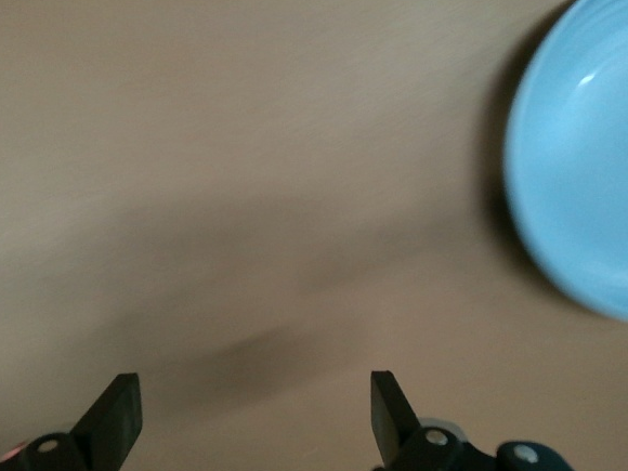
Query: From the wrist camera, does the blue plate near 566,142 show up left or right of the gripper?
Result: Right!
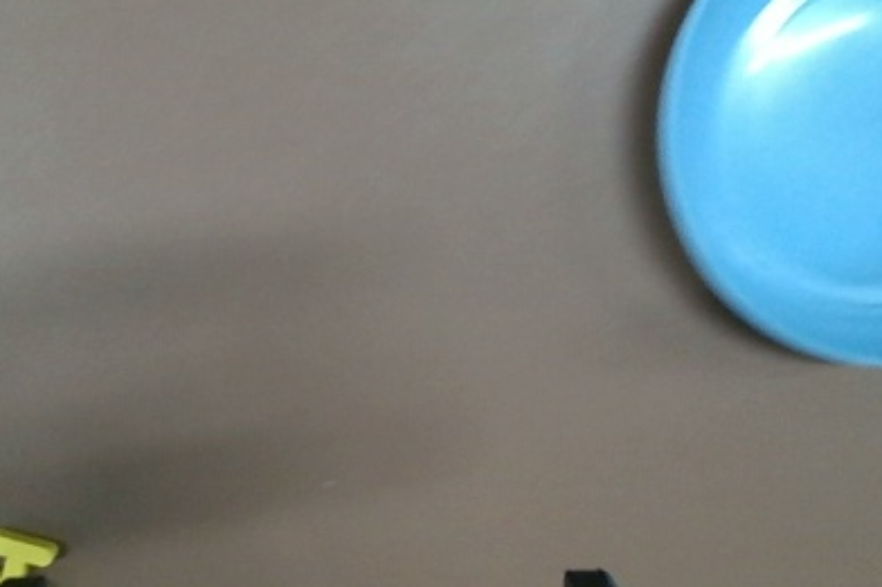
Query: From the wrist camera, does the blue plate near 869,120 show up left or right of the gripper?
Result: Right!
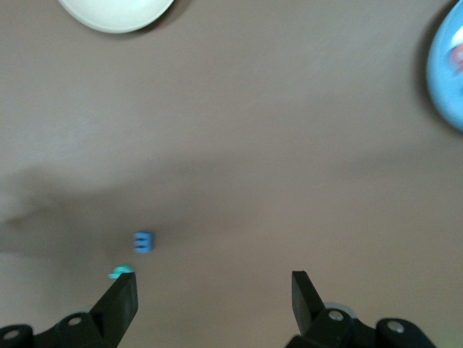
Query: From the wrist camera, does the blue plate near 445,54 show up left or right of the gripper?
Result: Right!
